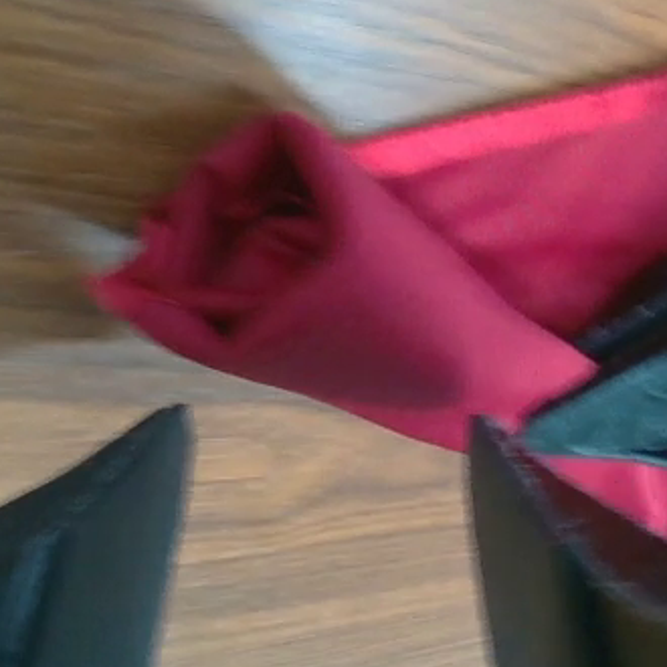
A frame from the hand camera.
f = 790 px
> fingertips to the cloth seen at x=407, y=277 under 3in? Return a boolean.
true
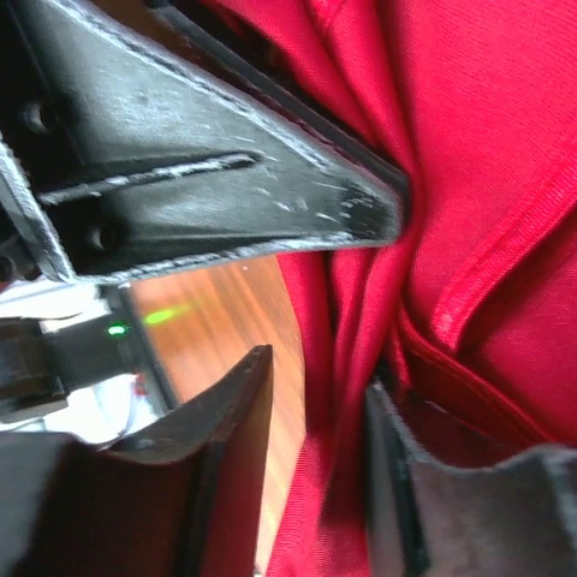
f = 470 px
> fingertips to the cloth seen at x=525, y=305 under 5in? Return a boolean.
true
